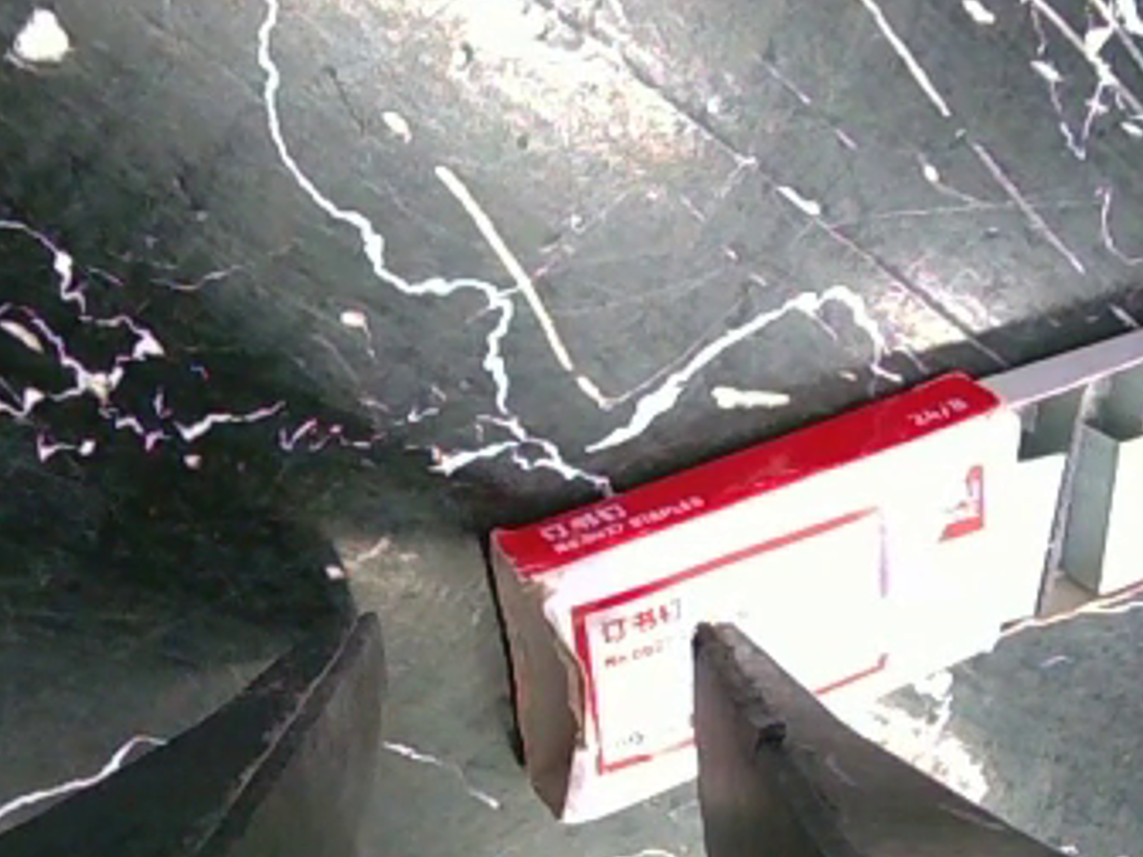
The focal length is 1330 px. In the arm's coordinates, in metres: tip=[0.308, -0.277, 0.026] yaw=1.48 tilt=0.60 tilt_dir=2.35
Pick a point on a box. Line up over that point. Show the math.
Box: pixel (872, 539)
Spot straight below the gripper: (512, 629)
Offset right in the image ≈ 0.046 m
Offset up in the image ≈ 0.005 m
Image right, in the arm's axes = (cos(yaw), sin(yaw)) = (cos(1.48), sin(1.48)) = (0.091, 0.996)
Image up, in the arm's axes = (-sin(yaw), cos(yaw)) = (-0.996, 0.091)
Move = offset right × image right + offset up × image up = 0.046 × (0.091, 0.996) + 0.005 × (-0.996, 0.091) = (-0.001, 0.046) m
Goal = tip + move = (0.308, -0.277) + (-0.001, 0.046) = (0.307, -0.231) m
Distance to move = √((-0.001)² + 0.046²) = 0.046 m
Lined up to begin with (within 0.02 m)? 0.046 ≥ 0.02, so no
